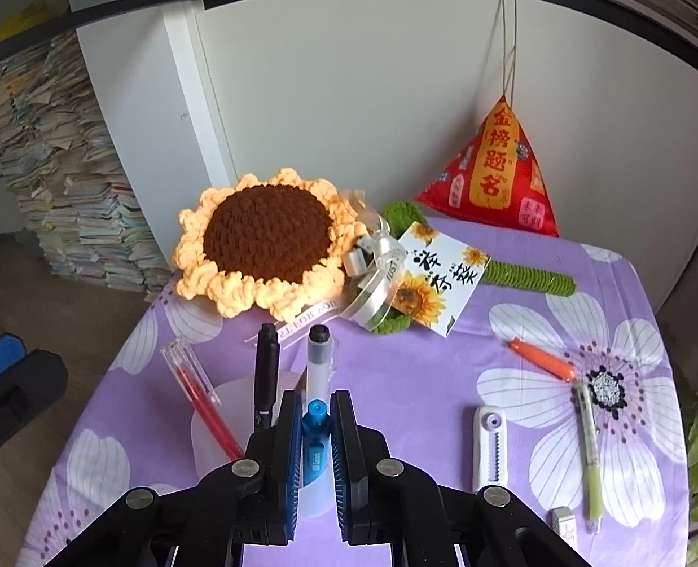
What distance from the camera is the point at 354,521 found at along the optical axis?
6.5 centimetres

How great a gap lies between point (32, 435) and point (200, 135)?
1093 millimetres

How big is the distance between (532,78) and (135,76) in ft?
2.218

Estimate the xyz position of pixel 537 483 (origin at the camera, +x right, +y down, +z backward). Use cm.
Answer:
(14.5, 14.3, -19.9)

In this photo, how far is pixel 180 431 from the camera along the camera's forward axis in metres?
0.241

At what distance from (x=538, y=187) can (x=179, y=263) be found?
1.486 ft

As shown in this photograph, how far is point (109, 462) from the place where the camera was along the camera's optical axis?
0.213m

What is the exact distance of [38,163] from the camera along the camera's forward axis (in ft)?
2.521

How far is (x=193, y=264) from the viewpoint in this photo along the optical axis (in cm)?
31.4

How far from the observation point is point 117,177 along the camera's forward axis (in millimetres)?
772

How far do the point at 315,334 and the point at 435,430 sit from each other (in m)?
0.160

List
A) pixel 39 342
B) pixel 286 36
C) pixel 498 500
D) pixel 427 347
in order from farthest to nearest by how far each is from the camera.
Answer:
pixel 39 342 → pixel 286 36 → pixel 427 347 → pixel 498 500

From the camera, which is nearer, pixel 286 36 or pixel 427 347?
pixel 427 347

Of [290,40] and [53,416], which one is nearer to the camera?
[290,40]

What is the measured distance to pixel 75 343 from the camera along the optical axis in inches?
37.91

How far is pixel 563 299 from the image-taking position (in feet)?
1.066

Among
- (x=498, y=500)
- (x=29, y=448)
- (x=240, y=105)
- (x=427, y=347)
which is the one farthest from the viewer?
(x=29, y=448)

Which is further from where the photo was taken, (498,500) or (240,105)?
(240,105)

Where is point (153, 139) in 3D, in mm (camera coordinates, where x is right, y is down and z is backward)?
(-376, -295, -565)

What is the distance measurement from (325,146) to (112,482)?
59.4 centimetres

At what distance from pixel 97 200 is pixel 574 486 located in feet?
4.004

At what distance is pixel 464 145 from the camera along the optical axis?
0.542 meters

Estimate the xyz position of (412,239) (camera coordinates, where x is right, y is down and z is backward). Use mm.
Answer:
(64, -44, -344)
